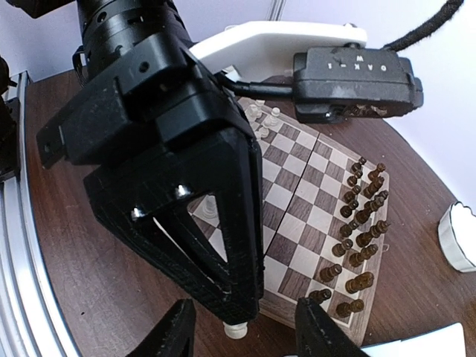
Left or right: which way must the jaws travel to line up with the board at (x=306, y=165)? right
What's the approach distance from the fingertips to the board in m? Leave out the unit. 0.260
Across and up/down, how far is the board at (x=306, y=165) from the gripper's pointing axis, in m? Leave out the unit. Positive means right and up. 0.088, -0.037
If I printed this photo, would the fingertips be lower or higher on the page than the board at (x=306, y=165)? lower
